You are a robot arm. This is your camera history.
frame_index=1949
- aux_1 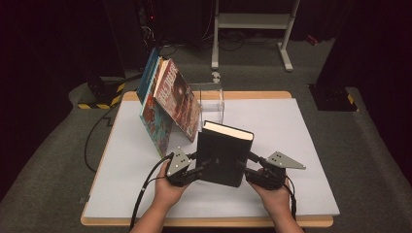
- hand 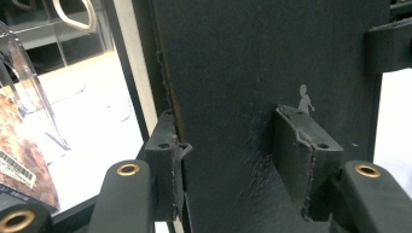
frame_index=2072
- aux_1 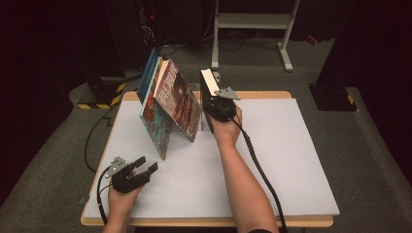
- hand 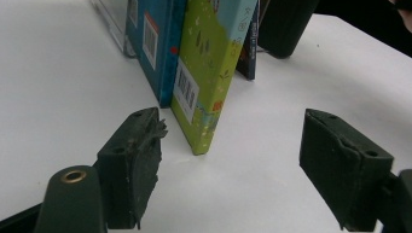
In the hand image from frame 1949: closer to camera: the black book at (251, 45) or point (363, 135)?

The black book at (251, 45)

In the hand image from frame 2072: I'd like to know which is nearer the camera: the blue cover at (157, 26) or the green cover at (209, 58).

The green cover

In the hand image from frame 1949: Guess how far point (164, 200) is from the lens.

3.0 inches

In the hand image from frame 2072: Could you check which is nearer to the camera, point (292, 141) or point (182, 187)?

Point (182, 187)

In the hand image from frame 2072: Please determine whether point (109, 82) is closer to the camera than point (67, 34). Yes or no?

Yes

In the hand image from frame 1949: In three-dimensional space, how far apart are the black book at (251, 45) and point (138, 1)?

1.5 inches

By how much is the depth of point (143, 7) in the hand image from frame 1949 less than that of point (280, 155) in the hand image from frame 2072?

4.8 inches

